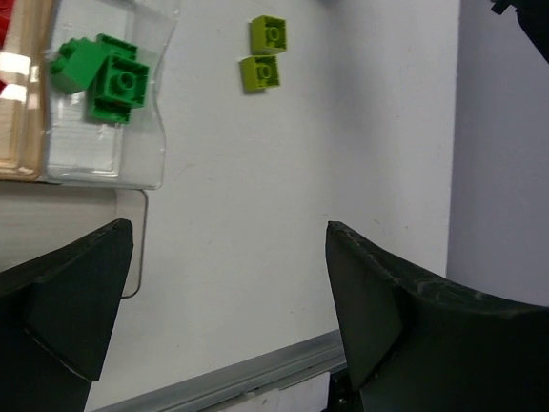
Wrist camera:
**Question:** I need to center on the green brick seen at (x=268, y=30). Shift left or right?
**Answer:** right

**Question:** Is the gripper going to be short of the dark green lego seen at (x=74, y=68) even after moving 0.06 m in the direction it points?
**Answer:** yes

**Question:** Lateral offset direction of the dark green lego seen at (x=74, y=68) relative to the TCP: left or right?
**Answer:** left

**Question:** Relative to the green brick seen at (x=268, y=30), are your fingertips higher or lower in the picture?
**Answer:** lower

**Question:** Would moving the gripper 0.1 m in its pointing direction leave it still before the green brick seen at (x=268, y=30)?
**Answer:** yes

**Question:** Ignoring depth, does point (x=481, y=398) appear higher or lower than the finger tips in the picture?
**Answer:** lower

